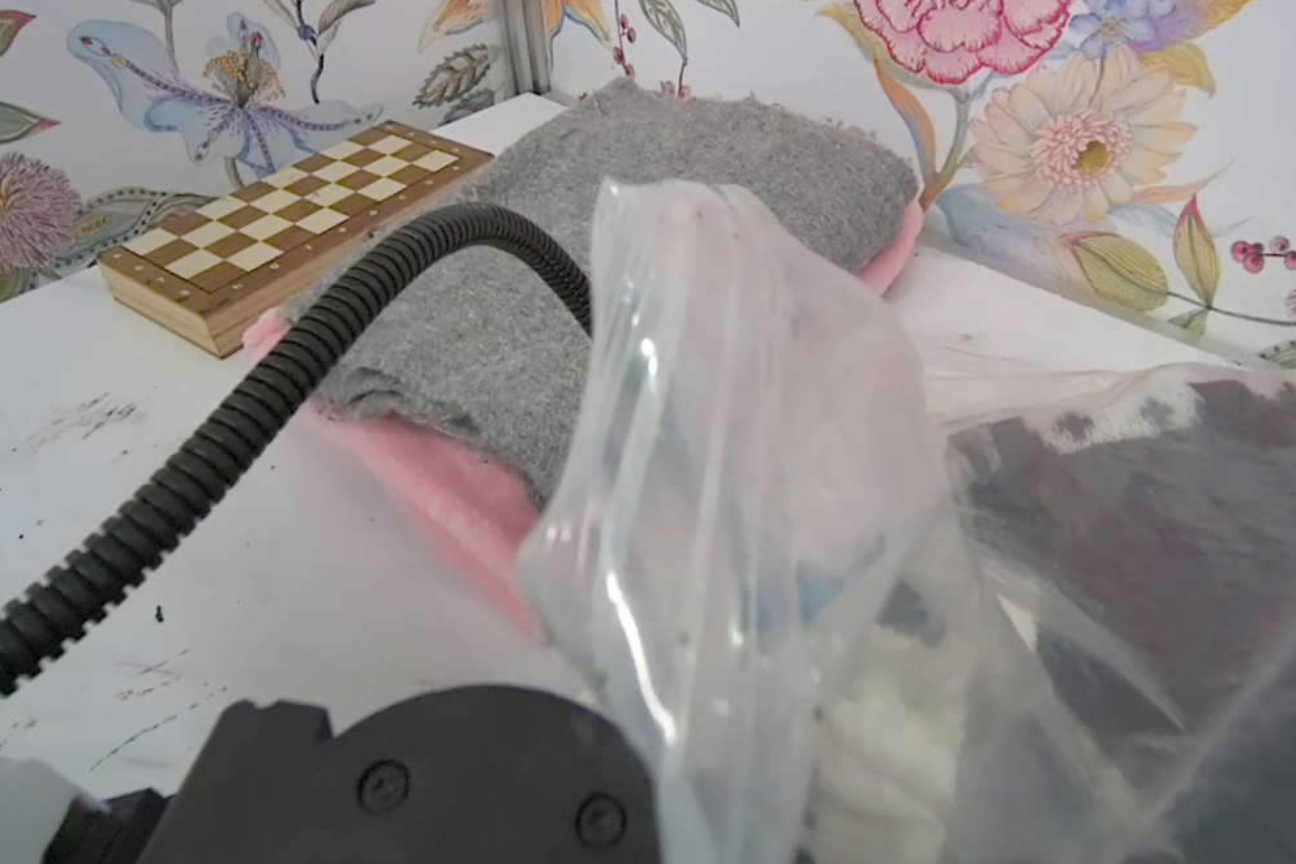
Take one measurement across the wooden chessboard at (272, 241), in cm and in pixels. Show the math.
Physical span ≈ 23.9 cm
Edge pixels: (148, 315), (445, 139)
Span in the image = √((445 − 148)² + (315 − 139)²) = 345 px
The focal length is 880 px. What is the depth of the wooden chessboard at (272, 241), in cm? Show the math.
Distance from the camera = focal length × physical span / span in the image = 880 × 23.9 / 345 = 61.0 cm
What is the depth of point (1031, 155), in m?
0.593
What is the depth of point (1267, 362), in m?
0.539
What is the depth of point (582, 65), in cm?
84.9
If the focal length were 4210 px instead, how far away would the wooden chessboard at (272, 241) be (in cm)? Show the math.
Distance from the camera = focal length × physical span / span in the image = 4210 × 23.9 / 345 = 291.6 cm
